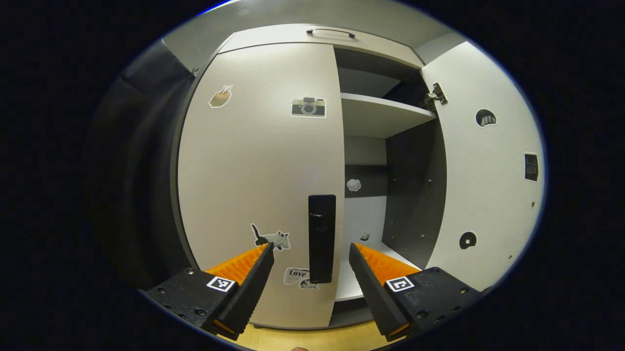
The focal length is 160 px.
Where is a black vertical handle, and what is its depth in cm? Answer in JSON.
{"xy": [322, 203], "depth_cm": 15.6}
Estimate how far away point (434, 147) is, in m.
0.260
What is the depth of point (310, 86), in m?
0.192
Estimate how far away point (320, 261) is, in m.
0.160
